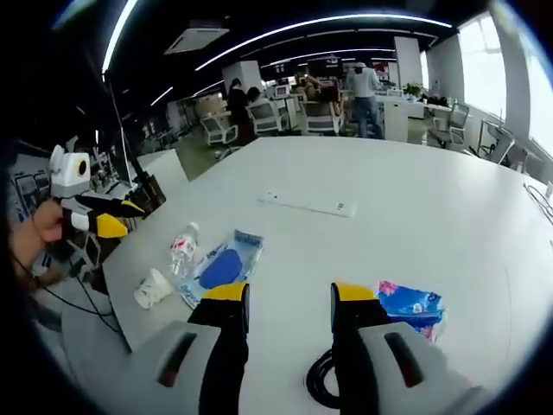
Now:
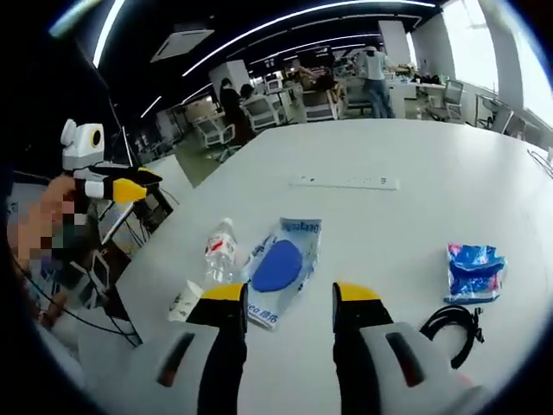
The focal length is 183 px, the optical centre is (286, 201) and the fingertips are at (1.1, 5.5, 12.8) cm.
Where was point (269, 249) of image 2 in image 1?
[219, 254]
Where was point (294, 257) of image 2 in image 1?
[235, 264]
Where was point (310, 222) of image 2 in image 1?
[254, 238]
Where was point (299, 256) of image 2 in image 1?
[240, 264]
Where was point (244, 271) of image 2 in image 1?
[197, 268]
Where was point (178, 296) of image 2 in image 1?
[143, 280]
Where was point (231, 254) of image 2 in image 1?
[189, 253]
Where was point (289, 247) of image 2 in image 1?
[234, 256]
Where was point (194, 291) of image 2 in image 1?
[154, 277]
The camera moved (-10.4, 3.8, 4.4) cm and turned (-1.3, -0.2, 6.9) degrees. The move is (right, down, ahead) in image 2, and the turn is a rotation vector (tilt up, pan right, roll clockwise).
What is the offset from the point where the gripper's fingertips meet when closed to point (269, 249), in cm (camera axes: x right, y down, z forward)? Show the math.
Same point in image 1: (219, 254)
Lens distortion: too large to triangulate
Depth: about 34.9 cm
Right of the camera: about -3.4 cm
Down from the camera: about 9.5 cm
From the fingertips = (right, down, depth) - fingertips = (-3.4, 9.5, 34.9) - (1.1, 5.5, 12.8) = (-4.5, 4.0, 22.1) cm
Between the fingers? no
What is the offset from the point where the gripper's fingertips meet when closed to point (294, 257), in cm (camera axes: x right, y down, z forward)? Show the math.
Same point in image 1: (235, 264)
Lens distortion: too large to triangulate
Depth: about 31.5 cm
Right of the camera: about 1.4 cm
Down from the camera: about 10.0 cm
From the fingertips = (right, down, depth) - fingertips = (1.4, 10.0, 31.5) - (1.1, 5.5, 12.8) = (0.3, 4.5, 18.7) cm
Between the fingers? no
